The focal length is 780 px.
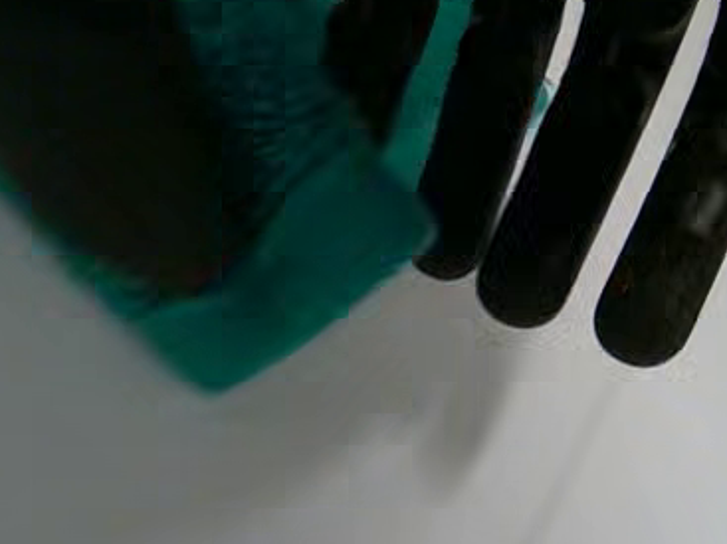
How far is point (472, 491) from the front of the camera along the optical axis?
0.534ft

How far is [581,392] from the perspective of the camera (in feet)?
0.655

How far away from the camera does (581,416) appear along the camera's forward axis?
19.6 cm

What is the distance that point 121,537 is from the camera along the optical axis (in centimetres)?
11.7

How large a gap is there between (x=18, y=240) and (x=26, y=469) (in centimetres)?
3.8

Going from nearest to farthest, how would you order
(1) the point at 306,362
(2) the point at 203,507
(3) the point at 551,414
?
(2) the point at 203,507, (1) the point at 306,362, (3) the point at 551,414

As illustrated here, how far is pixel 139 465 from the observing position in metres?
0.124

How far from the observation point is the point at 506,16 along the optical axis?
0.132m

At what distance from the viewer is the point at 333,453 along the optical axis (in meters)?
0.146

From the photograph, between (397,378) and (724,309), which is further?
(724,309)

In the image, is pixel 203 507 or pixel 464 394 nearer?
pixel 203 507

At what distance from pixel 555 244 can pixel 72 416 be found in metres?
0.080

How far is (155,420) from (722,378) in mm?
193

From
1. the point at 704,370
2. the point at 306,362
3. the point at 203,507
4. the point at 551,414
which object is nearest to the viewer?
the point at 203,507

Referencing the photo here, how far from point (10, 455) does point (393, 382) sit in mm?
76

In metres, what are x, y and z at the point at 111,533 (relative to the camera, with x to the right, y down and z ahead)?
(-0.038, 0.039, 0.116)

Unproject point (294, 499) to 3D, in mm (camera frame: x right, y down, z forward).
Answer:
(-12, 41, 137)

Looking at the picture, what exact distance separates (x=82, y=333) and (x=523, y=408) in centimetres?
10.3

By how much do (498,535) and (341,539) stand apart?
1.59 inches

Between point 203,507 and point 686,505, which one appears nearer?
point 203,507

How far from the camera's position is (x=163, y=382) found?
0.133 metres

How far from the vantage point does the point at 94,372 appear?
0.127 meters

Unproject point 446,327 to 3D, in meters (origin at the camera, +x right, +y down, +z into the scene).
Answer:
(0.019, 0.013, 0.180)
